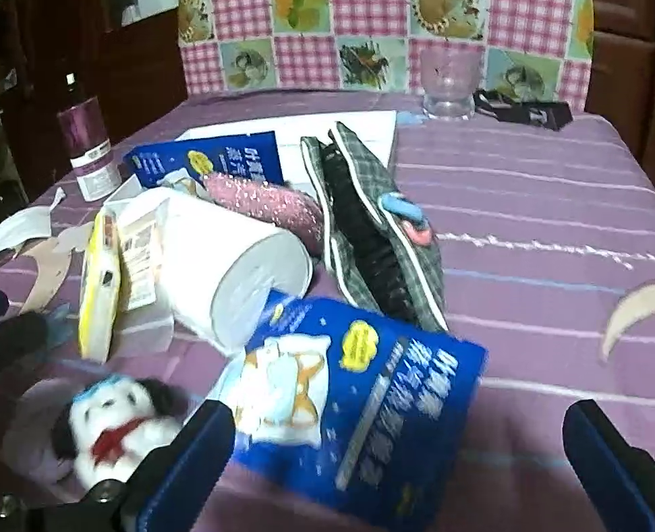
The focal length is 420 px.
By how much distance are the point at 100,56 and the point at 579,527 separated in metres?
1.201

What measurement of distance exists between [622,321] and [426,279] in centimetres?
12.9

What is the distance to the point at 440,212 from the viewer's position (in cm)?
32.6

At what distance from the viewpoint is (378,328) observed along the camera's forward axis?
0.648ft

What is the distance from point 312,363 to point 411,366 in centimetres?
4.7

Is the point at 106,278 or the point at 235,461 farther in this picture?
the point at 106,278

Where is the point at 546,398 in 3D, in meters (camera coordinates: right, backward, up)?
(0.106, -0.176, -0.065)

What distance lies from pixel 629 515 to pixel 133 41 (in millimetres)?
1081

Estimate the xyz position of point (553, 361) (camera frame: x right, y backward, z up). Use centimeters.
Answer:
(11.9, -19.2, -5.1)

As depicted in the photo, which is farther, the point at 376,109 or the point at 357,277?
the point at 376,109

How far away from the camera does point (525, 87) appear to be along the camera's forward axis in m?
0.567

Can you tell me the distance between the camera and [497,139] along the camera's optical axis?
1.468 feet

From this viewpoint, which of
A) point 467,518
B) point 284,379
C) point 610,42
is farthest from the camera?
point 610,42

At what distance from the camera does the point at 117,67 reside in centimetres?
85.8

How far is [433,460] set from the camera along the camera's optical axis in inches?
6.15

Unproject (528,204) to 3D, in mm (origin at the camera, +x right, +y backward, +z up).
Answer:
(169, -320, 54)

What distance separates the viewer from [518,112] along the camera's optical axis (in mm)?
490

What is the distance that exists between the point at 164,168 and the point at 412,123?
1.114 ft

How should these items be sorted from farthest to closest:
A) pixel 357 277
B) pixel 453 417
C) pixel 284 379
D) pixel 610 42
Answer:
1. pixel 610 42
2. pixel 357 277
3. pixel 284 379
4. pixel 453 417

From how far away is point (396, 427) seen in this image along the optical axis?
0.167 meters

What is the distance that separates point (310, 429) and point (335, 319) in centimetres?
5.7

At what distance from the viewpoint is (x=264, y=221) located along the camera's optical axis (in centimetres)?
25.4
